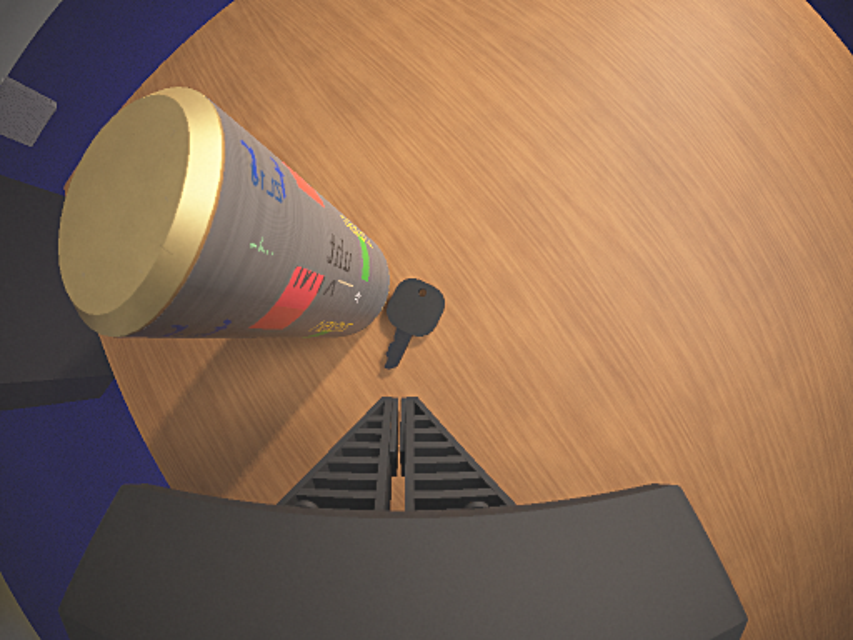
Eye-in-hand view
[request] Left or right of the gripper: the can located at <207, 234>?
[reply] left
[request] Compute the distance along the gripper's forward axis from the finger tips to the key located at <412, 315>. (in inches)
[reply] 2.4 in
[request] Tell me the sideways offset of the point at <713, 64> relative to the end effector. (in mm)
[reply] 204 mm right
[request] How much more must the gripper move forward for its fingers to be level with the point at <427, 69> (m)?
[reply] 0.134 m
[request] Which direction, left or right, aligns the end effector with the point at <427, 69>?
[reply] right
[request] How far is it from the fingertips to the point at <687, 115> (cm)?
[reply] 22.4 cm
